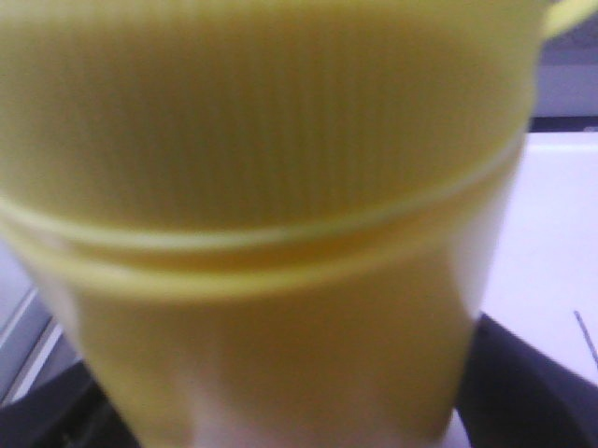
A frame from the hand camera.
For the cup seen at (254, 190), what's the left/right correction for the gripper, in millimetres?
left: 11

